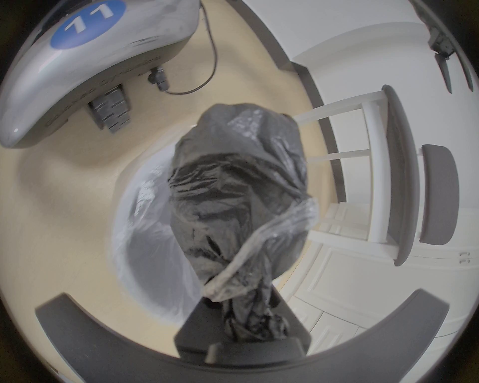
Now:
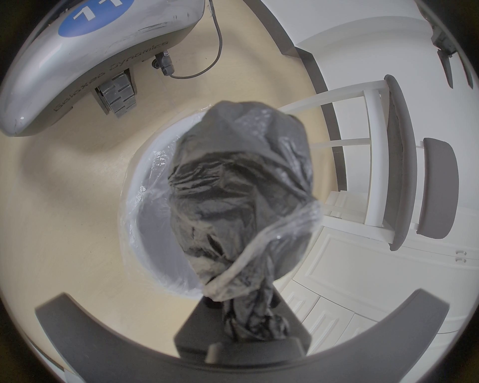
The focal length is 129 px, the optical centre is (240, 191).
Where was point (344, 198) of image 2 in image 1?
[344, 210]
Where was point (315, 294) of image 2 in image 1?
[318, 309]
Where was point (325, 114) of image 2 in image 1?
[323, 128]
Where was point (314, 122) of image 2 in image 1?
[311, 136]
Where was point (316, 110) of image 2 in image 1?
[313, 124]
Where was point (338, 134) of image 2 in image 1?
[336, 147]
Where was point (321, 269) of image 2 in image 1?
[323, 285]
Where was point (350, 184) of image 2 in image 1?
[349, 197]
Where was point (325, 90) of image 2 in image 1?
[321, 104]
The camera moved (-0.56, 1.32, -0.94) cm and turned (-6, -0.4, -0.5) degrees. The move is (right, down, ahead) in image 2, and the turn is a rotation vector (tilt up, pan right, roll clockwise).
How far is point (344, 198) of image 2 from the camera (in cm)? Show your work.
Match in image 1: (344, 210)
Lens distortion: too large to triangulate
Estimated depth: about 80.6 cm
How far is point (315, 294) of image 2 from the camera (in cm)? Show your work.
Match in image 1: (318, 309)
Lens distortion: too large to triangulate
Estimated depth: about 46.2 cm
